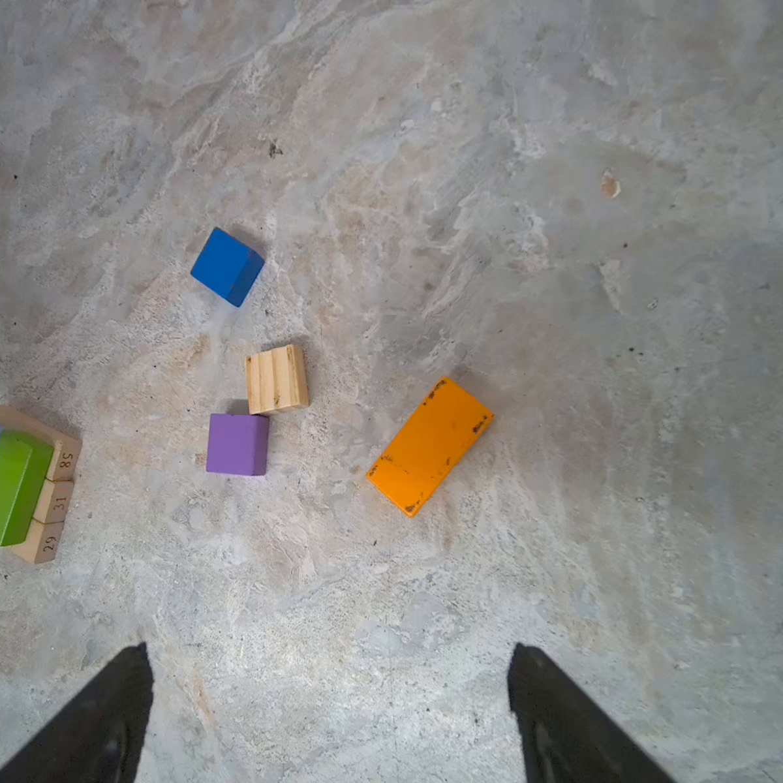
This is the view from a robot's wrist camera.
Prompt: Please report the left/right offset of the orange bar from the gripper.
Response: 5.9 cm right.

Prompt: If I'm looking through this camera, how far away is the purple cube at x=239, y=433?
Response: The purple cube at x=239, y=433 sits about 23.3 cm away.

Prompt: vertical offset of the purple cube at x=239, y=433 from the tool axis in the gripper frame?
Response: Move 2.2 cm down.

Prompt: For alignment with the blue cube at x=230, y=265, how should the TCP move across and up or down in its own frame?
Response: It's 5.1 cm left and 5.1 cm up.

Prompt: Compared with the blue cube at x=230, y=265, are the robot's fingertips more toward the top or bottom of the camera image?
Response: The robot's fingertips are nearer the bottom of the camera image than the blue cube at x=230, y=265.

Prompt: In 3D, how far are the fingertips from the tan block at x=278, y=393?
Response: The tan block at x=278, y=393 is 15.1 cm away.

